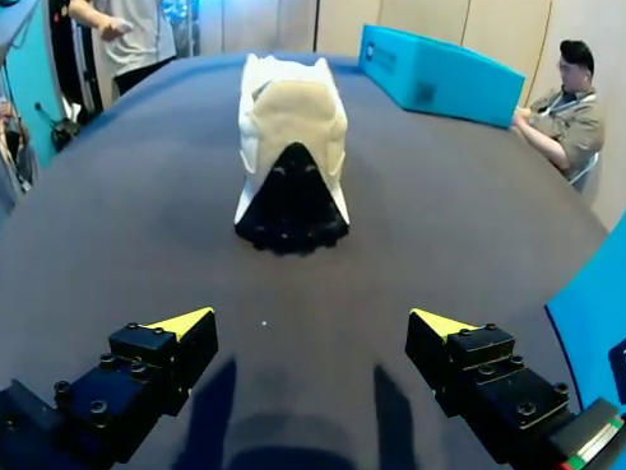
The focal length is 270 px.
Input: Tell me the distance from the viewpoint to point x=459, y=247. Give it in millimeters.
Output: Around 220 millimeters.
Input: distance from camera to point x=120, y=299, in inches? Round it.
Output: Around 6 inches.
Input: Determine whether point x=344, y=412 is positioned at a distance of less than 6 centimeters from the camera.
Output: No.
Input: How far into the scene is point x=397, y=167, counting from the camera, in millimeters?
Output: Around 299 millimeters.
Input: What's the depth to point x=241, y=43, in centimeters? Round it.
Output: Around 167 centimeters.
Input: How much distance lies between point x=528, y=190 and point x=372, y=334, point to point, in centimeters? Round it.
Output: Around 34 centimeters.
